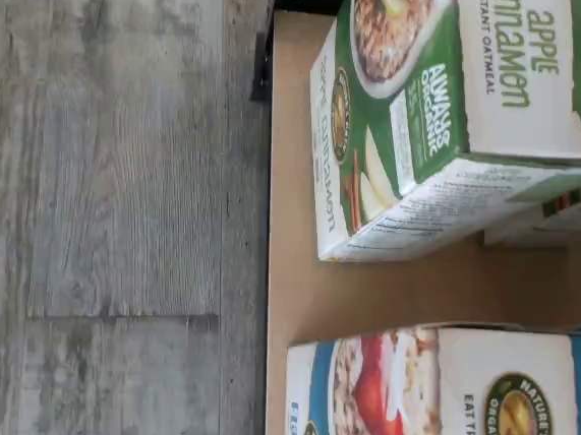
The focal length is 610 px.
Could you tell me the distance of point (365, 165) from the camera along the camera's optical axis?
276 millimetres

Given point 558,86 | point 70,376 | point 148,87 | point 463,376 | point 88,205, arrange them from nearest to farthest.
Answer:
point 463,376 < point 558,86 < point 70,376 < point 88,205 < point 148,87

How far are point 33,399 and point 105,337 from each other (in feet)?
0.198

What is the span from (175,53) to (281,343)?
256mm

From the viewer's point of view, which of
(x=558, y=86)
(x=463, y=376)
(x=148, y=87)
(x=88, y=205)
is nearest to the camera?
(x=463, y=376)

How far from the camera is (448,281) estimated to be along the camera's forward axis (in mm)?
393

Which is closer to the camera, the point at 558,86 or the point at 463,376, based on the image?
the point at 463,376

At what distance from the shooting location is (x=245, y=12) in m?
0.511

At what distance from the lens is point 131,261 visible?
0.447 meters

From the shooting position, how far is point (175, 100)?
0.484 m

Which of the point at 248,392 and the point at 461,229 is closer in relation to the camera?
the point at 461,229

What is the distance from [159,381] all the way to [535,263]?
0.268 m

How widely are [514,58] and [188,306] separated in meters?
0.306

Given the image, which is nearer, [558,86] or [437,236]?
[558,86]

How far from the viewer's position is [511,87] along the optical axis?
0.199m

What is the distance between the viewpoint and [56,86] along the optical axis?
47.4 centimetres

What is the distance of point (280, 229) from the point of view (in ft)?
1.270

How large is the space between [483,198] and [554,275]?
203 mm

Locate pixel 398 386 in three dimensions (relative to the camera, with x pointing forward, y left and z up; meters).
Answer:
(0.191, -0.034, -0.053)

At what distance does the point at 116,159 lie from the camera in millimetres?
465

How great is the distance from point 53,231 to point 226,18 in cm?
21.8

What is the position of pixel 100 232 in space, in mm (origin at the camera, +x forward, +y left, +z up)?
(449, 138, -11)

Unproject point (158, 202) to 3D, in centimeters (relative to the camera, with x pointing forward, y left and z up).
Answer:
(46.1, 9.9, 1.1)
